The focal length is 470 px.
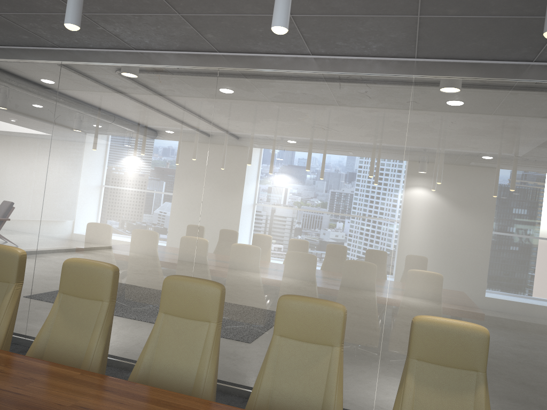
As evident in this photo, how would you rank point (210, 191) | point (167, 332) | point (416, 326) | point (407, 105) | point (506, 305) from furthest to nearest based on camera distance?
point (210, 191) → point (407, 105) → point (506, 305) → point (167, 332) → point (416, 326)

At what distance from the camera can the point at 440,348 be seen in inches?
107

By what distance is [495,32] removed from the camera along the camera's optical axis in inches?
146

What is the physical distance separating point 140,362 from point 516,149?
3588 mm

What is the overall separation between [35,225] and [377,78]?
419 cm

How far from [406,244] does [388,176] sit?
66 centimetres

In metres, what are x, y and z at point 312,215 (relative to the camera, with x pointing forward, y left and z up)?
(4.69, -0.38, -0.10)

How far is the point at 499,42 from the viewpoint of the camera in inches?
152

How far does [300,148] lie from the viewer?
4.76 m

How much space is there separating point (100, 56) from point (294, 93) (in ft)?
7.63

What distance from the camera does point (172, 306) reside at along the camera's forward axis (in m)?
3.10

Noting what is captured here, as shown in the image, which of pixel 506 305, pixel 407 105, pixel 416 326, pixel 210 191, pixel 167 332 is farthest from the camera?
pixel 210 191

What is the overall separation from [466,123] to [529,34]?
3.01 feet

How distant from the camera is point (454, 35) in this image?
3.84m

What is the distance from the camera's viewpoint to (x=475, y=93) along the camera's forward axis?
171 inches

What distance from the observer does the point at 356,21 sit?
3.80m

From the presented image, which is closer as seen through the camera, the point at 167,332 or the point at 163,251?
the point at 167,332

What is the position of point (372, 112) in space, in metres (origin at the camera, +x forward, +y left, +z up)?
(4.59, -0.95, 0.89)

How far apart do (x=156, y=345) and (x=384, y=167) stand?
266cm

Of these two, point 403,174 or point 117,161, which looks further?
point 117,161

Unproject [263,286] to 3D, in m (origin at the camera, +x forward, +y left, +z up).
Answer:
(4.79, 0.11, -0.82)

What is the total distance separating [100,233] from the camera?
5.32 m

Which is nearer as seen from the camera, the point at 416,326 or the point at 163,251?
the point at 416,326
